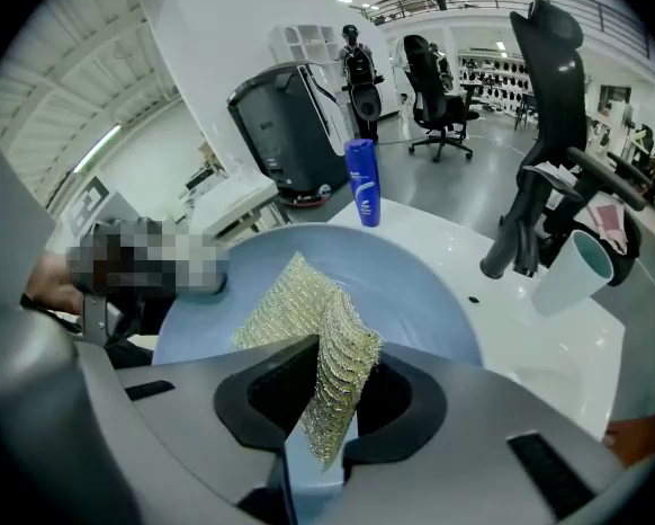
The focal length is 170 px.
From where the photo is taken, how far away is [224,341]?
14.0 centimetres

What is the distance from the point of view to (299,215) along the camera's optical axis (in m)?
1.347

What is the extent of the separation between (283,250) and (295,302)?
0.157ft

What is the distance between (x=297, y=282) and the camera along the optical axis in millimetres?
135

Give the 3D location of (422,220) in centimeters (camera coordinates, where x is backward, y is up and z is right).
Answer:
(-32.5, 8.9, 20.2)

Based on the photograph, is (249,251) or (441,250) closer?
(249,251)

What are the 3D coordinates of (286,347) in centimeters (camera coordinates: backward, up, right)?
(-8.8, -4.7, -2.3)

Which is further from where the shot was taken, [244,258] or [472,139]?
[472,139]

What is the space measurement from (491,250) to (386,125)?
10.602ft

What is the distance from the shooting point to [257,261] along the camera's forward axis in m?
0.146

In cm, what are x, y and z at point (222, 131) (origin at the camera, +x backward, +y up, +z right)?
(-102.0, 102.8, -84.9)

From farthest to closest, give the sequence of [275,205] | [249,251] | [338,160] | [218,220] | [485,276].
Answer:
1. [338,160]
2. [275,205]
3. [218,220]
4. [485,276]
5. [249,251]

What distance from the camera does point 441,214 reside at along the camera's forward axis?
0.986 metres

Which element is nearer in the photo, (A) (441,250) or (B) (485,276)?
(B) (485,276)

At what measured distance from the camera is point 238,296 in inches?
5.73

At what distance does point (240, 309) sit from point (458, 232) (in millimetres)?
374

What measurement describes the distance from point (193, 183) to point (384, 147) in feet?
8.270

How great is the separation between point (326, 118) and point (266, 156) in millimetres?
554

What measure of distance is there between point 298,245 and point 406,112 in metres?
4.269

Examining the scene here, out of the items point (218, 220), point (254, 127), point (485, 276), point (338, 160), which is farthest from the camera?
point (338, 160)

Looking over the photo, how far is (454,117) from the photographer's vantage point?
0.962 meters

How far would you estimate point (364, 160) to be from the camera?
0.247m

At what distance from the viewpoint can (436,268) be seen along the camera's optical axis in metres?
0.273
